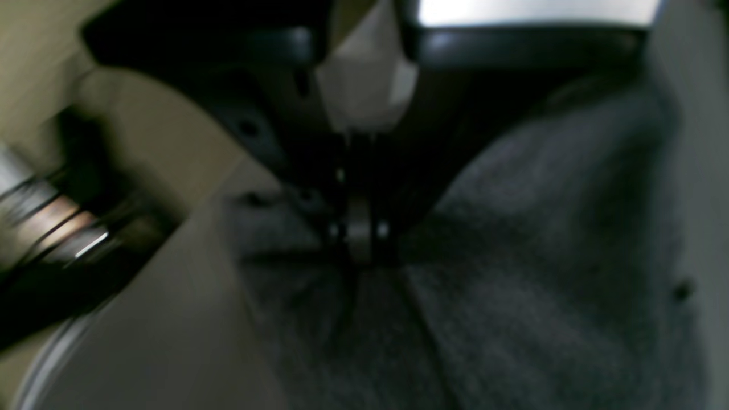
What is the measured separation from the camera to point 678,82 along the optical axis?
22.4cm

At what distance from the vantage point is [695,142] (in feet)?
0.692

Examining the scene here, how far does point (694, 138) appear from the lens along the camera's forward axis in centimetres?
21.2

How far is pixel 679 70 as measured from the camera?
22.9cm
